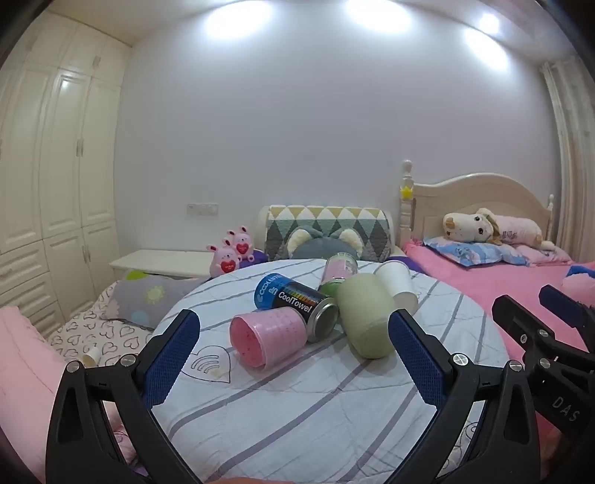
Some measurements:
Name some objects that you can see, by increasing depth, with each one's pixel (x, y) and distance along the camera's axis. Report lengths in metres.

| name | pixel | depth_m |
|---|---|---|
| pink plastic cup | [266, 338] | 0.214 |
| pale green cup | [365, 305] | 0.252 |
| black CoolTowel can | [319, 312] | 0.263 |
| white paper cup | [395, 275] | 0.339 |
| pink and green can | [339, 267] | 0.372 |
| pink pig plush toy | [225, 260] | 0.791 |
| blue pillow | [466, 254] | 0.879 |
| gray pillow | [142, 299] | 0.931 |
| blue pillow | [412, 264] | 0.946 |
| pink pig plush toy | [241, 241] | 1.025 |
| gray pillow | [324, 248] | 1.042 |
| blue pillow | [260, 257] | 1.120 |

